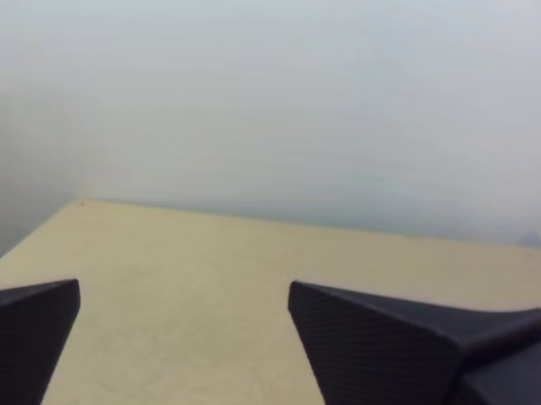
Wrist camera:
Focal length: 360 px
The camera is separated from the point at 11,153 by 496 mm.
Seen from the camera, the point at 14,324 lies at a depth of 57 mm.
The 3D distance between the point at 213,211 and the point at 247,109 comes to 179 mm.
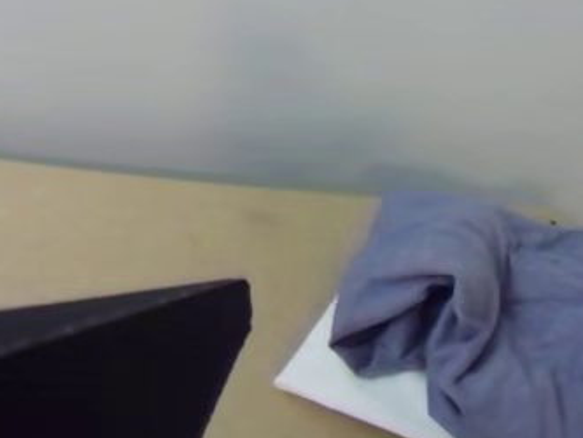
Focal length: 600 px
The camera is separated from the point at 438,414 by 348 mm.
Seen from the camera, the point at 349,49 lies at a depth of 537 mm.
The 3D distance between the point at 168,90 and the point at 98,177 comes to 108 mm.
